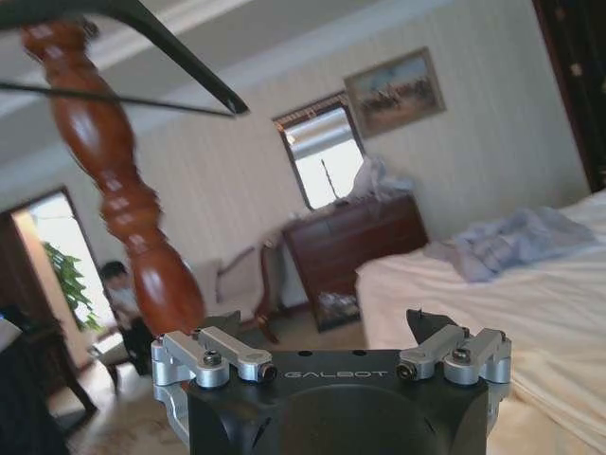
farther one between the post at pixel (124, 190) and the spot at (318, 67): spot at (318, 67)
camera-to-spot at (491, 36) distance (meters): 3.37
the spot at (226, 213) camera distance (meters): 3.81
